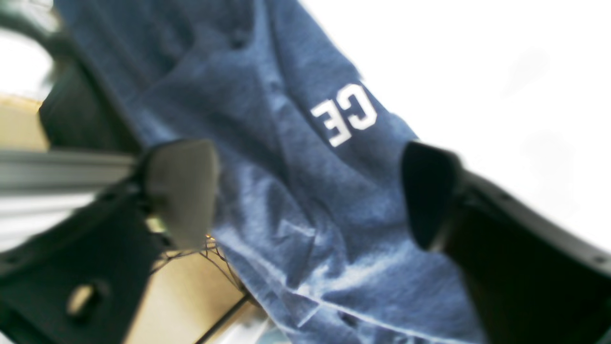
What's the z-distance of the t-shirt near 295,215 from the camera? Close to 224 millimetres.
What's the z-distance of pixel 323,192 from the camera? Close to 218 millimetres.
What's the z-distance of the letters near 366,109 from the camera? Close to 210 millimetres.
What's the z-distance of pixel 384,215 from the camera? Close to 206 millimetres.
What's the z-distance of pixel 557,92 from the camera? Close to 179 millimetres.
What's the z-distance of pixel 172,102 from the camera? Close to 256 millimetres.
